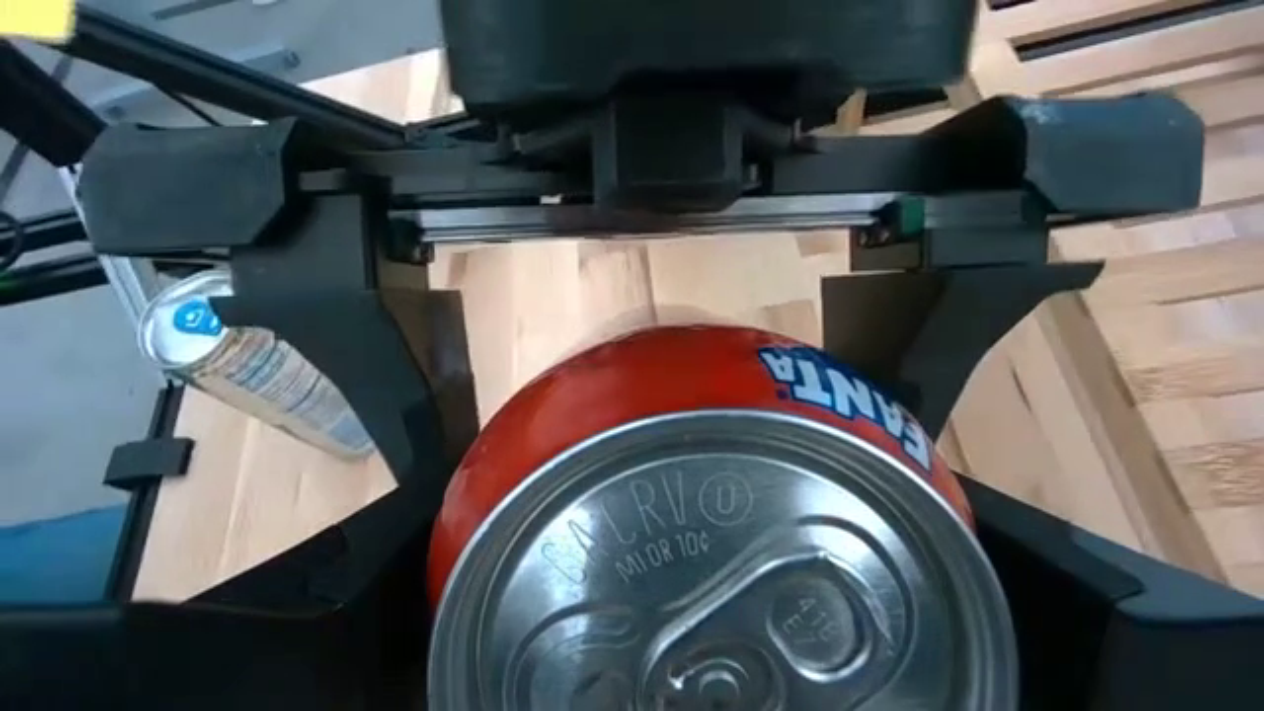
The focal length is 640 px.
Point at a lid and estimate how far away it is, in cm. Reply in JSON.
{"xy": [721, 565], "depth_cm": 6.4}
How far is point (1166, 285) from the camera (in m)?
0.167
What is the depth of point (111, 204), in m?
0.092
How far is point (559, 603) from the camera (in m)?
0.065
